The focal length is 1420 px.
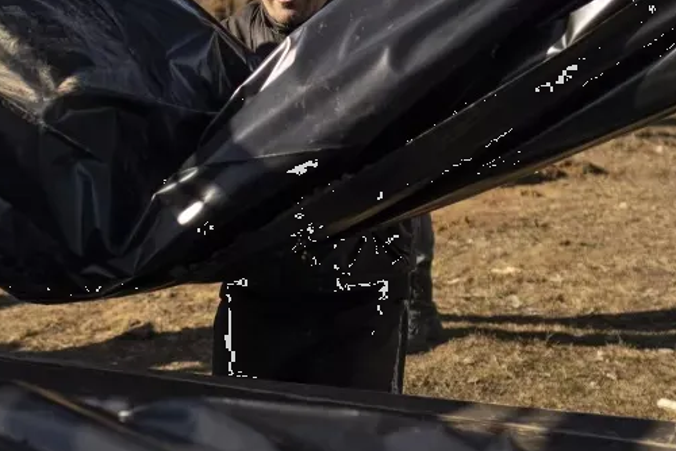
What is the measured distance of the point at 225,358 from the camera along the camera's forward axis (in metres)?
3.15

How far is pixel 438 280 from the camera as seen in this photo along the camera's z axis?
712 cm

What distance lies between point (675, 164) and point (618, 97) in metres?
8.05

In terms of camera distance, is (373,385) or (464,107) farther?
(373,385)

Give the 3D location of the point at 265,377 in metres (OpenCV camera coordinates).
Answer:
(-0.15, 0.32, 3.07)

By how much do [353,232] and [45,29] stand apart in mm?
614

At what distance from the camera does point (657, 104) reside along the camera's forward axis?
6.93ft

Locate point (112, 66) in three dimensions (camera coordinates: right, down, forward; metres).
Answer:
(-0.37, -0.26, 2.34)

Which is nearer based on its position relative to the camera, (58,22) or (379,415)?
(379,415)

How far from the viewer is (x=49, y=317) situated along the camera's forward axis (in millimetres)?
6700

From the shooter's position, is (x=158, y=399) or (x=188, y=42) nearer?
(x=158, y=399)

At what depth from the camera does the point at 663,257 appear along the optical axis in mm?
7406

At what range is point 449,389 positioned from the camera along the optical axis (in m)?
5.47

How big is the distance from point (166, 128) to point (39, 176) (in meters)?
0.21

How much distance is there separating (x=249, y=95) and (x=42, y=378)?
0.54 metres

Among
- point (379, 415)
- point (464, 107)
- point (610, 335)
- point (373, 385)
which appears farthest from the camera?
point (610, 335)

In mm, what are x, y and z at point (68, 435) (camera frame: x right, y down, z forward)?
(-315, 244, 1711)

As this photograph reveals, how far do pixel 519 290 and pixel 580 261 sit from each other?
0.66 m

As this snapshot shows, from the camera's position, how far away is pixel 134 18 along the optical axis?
2.51 metres

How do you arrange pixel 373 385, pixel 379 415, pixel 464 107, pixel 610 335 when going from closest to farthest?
pixel 379 415, pixel 464 107, pixel 373 385, pixel 610 335

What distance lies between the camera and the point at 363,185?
7.21 feet

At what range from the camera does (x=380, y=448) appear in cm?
172

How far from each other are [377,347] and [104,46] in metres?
1.01
